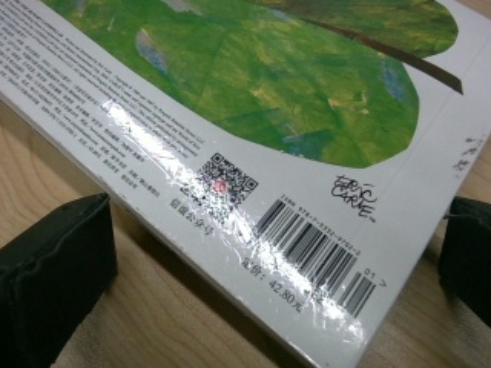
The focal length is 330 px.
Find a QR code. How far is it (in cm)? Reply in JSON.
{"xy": [221, 187], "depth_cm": 8.4}
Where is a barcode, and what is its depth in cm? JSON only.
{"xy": [319, 258], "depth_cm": 7.7}
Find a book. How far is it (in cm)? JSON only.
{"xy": [280, 123], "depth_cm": 9.3}
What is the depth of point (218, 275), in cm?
7.4
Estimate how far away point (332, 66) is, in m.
0.100
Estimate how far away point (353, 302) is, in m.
0.073
